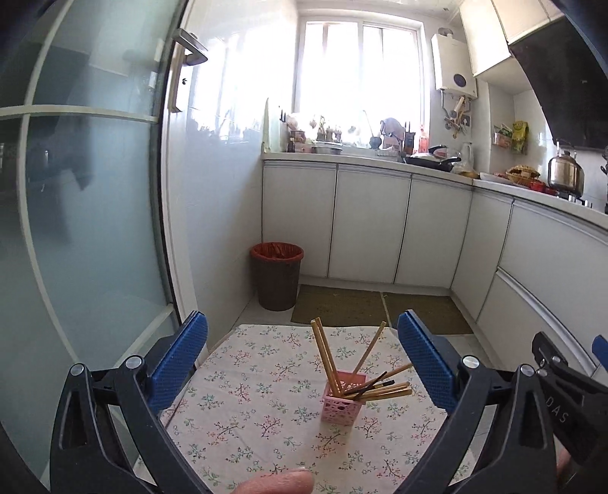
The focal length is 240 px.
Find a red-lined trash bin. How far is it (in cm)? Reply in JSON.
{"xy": [276, 274], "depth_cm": 109.2}
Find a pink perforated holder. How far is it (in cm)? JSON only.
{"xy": [341, 404], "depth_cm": 34.7}
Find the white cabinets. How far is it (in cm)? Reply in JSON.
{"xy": [372, 228], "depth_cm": 123.1}
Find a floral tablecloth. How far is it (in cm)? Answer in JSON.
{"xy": [243, 384], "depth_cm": 45.8}
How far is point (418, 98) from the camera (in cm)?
145.9
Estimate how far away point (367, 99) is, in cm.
155.2
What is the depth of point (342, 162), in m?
1.129
